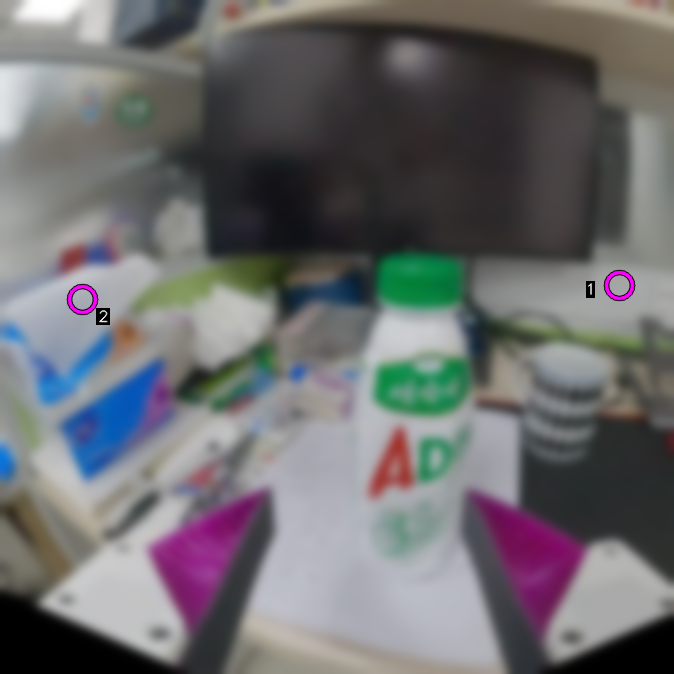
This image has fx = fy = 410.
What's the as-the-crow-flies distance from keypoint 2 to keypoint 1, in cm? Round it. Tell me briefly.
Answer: About 70 centimeters apart.
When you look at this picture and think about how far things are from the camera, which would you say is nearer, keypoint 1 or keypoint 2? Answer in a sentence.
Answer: Keypoint 2 is the nearer one.
